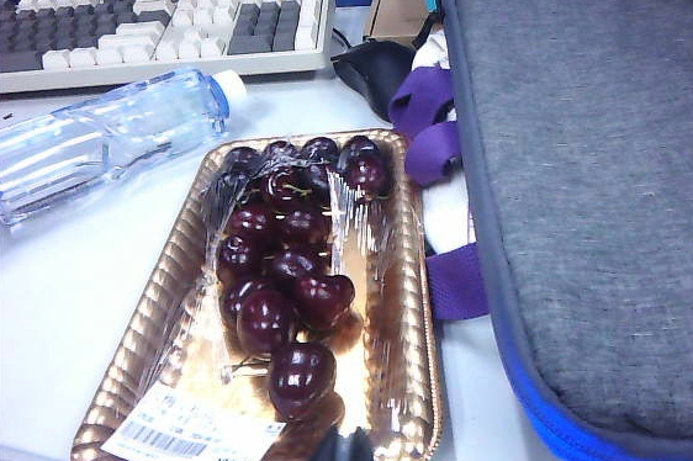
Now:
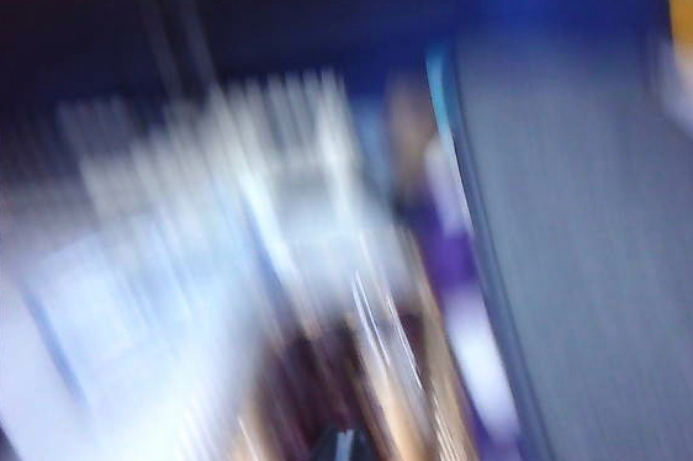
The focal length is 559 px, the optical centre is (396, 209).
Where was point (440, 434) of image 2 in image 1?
[405, 301]
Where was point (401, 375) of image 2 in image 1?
[368, 242]
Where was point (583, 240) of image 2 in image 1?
[578, 111]
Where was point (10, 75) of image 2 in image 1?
out of view
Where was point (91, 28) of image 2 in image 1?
out of view
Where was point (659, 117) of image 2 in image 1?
out of view
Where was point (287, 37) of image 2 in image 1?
out of view
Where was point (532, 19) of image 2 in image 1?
out of view
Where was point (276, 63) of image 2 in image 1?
out of view
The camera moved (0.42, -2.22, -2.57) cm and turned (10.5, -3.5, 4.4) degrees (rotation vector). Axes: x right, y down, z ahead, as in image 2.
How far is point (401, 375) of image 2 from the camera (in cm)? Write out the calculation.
Match in image 1: (368, 242)
Lens distortion: small
Corrected for the turn = (368, 242) rotated by (-10.5, 3.5, -4.4) degrees = (409, 348)
Parallax in y = 348 - 375 = -27 px
Pixels from centre = 348 - 209 = 139 px
Depth = (focal length · move down - pixels from centre · move ahead) / parallax = (559 · (-2.22) - 139 · (-2.57)) / (-27) = (-1240.98 - (-357.23)) / (-27) = -883.75 / (-27) = 32.7 cm
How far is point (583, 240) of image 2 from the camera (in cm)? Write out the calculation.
Match in image 1: (578, 111)
Lens distortion: small
Corrected for the turn = (578, 111) rotated by (-10.5, 3.5, -4.4) degrees = (609, 198)
Parallax in y = 198 - 240 = -42 px
Pixels from centre = 198 - 209 = -11 px
Depth = (focal length · move down - pixels from centre · move ahead) / parallax = (559 · (-2.22) - (-11) · (-2.57)) / (-42) = (-1240.98 - 28.27) / (-42) = -1269.25 / (-42) = 30.2 cm
